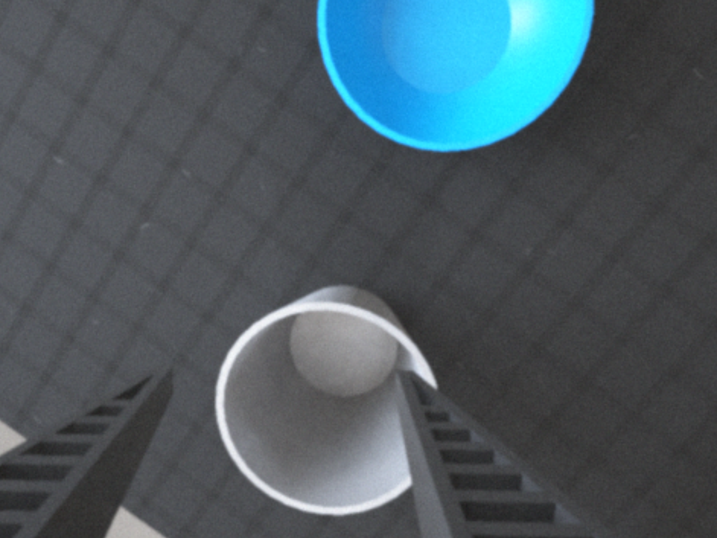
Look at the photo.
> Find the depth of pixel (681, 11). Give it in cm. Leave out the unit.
28.0
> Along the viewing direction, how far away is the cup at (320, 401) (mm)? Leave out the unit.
315
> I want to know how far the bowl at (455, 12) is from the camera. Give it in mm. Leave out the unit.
281
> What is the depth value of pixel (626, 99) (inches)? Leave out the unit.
11.4
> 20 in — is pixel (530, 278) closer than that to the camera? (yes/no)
yes
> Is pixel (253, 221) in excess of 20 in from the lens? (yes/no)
no
